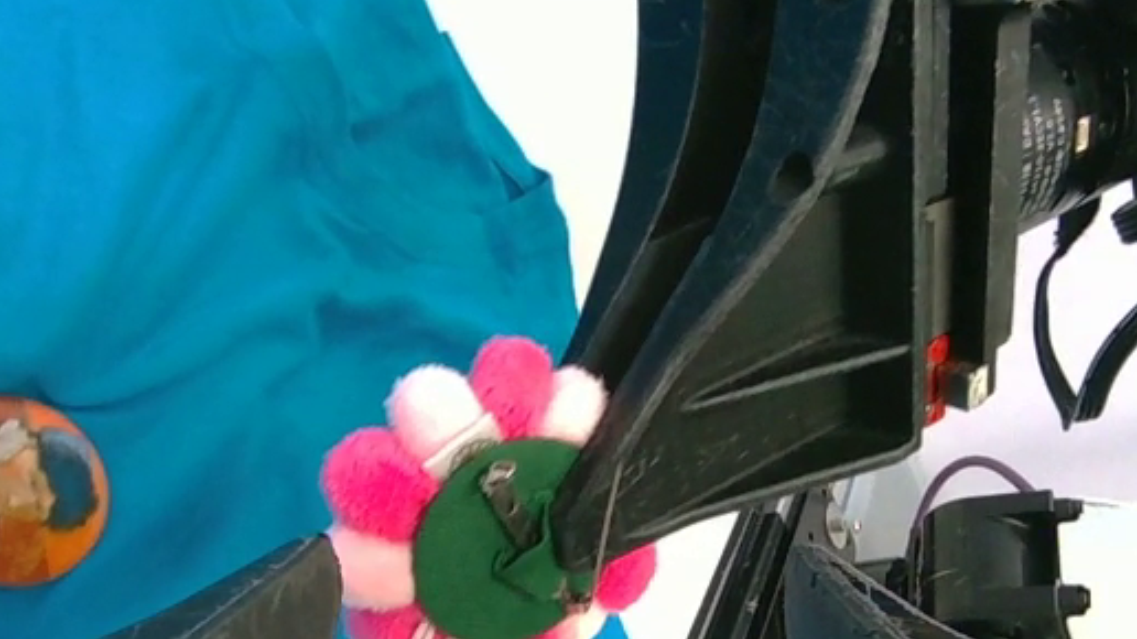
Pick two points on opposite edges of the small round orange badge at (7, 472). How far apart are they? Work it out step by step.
Real size ≈ 4.3 cm
Opposite edges: (7, 397), (7, 585)
Apparent size = 585 − 397 = 188 px
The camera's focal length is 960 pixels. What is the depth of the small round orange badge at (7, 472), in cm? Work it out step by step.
Depth = focal length × real size ÷ apparent size = 960 × 4.3 ÷ 188 = 22.0 cm
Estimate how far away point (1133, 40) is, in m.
0.216
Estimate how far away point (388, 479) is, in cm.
15.8
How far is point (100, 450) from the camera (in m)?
0.234
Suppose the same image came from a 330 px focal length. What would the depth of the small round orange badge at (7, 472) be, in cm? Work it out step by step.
Depth = focal length × real size ÷ apparent size = 330 × 4.3 ÷ 188 = 7.5 cm
